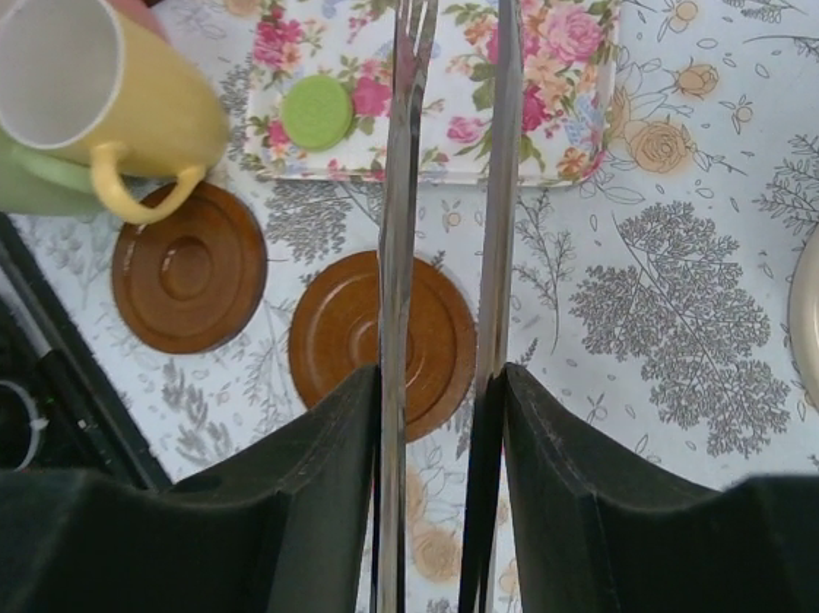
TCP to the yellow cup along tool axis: 19 centimeters.
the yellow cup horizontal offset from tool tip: Left by 18 centimeters.
